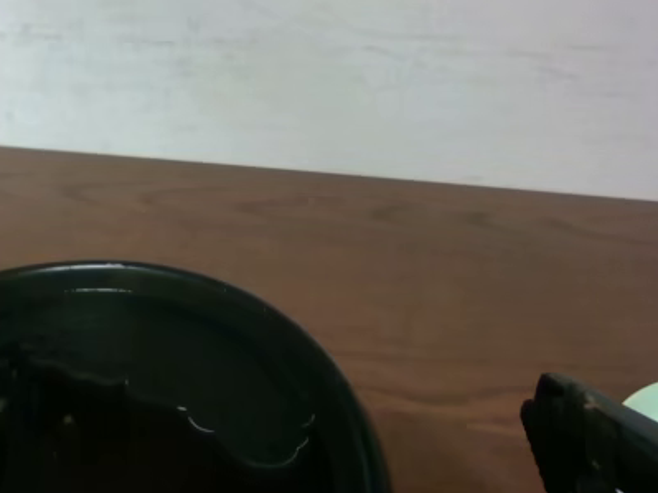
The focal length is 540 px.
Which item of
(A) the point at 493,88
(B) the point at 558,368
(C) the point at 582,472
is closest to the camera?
(C) the point at 582,472

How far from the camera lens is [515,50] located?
0.561 meters

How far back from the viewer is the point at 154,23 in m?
0.529

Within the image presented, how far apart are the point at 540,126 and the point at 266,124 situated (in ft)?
0.954

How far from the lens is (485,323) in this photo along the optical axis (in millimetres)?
403

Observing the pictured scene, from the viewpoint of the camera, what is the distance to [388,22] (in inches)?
20.80

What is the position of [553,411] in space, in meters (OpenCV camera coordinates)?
(0.037, 0.027, 0.095)

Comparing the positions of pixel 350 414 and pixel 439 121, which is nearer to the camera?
pixel 350 414

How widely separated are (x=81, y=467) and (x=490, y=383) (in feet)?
0.802

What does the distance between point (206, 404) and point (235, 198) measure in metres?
0.280

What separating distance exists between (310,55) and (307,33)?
21 millimetres

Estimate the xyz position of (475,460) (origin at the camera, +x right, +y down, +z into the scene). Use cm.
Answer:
(7.6, 11.4, 30.0)

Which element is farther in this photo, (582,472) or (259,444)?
(259,444)

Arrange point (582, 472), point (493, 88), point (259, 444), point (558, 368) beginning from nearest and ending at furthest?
point (582, 472) → point (259, 444) → point (558, 368) → point (493, 88)

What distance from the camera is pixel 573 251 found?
503 mm

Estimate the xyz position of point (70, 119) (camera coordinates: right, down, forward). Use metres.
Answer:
(-0.304, -0.150, 0.589)

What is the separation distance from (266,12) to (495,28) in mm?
227

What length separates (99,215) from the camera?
0.491m

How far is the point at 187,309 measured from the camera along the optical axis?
14.51 inches

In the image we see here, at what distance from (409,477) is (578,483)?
0.698ft

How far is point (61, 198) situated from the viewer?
0.515 m

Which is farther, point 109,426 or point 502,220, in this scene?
point 502,220

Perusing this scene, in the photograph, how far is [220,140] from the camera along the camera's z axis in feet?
1.952
